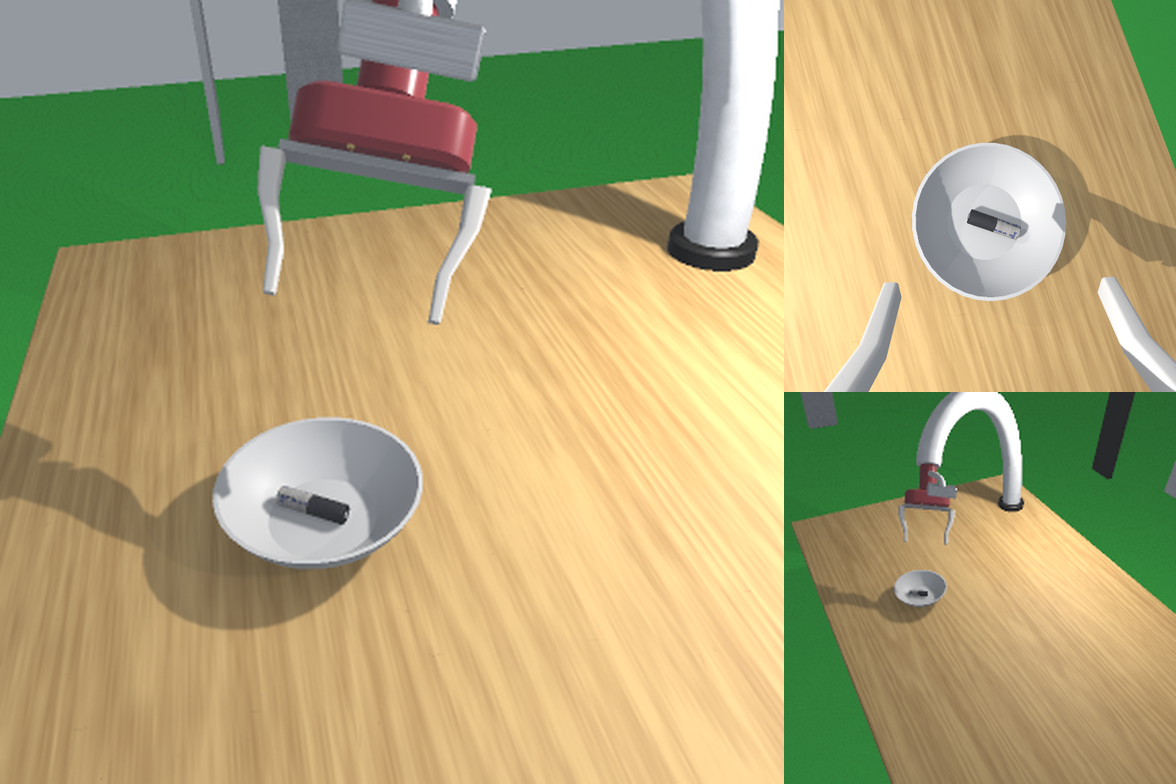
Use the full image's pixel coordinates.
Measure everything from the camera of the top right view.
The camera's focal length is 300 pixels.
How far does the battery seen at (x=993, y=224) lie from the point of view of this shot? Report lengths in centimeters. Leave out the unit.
28
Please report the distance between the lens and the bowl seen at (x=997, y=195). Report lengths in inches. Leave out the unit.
12
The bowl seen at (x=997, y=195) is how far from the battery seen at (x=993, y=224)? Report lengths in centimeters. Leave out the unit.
3
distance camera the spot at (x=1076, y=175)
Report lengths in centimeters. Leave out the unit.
32
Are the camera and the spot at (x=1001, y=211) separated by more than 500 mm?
nope
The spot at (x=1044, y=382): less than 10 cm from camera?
nope
